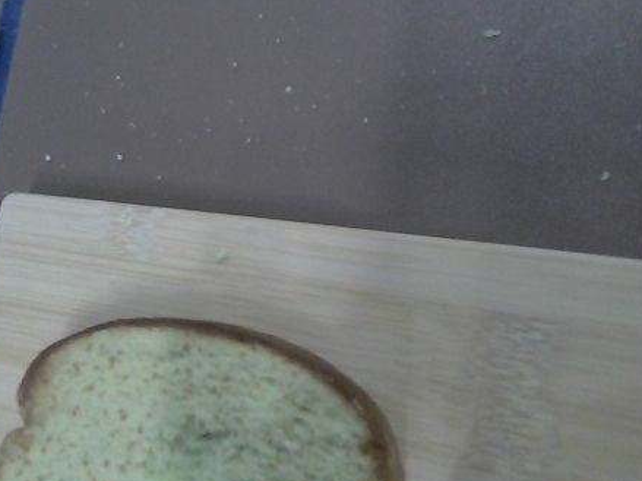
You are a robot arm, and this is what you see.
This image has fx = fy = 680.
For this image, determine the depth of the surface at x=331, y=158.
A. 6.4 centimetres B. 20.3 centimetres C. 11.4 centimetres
B

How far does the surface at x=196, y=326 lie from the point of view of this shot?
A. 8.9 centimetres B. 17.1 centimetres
B

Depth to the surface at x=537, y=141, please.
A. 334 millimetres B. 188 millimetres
B

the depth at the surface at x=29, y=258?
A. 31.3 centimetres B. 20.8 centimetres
B

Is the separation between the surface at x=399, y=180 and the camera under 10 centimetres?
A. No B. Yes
A

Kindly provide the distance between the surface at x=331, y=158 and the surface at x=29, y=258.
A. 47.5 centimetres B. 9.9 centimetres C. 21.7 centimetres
B

